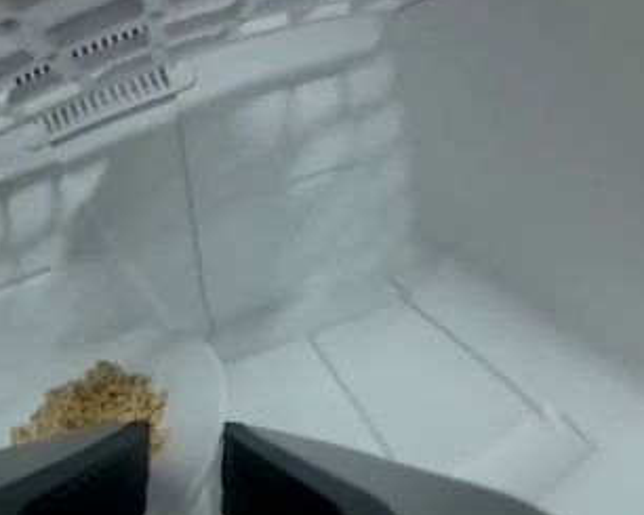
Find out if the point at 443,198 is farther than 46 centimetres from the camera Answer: no
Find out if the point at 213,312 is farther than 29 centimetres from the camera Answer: no
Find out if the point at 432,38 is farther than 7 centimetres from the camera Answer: yes
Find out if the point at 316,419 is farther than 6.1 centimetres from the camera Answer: yes
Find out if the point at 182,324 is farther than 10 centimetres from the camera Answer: yes
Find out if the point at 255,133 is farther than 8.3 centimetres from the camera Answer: yes
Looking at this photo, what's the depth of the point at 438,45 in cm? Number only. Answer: 15.9
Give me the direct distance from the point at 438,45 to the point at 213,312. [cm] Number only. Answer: 19.7
